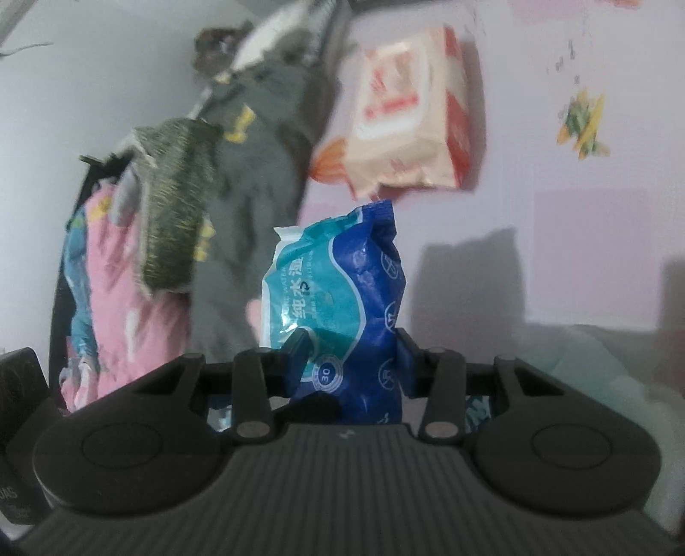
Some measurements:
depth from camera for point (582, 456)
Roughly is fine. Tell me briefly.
From the lens, point (582, 456) is about 0.04m away.
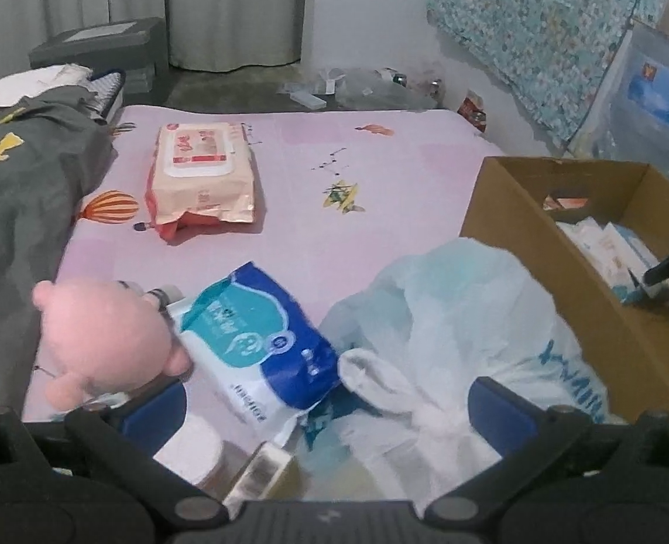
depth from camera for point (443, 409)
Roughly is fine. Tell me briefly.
From the lens, point (443, 409) is about 0.22m away.
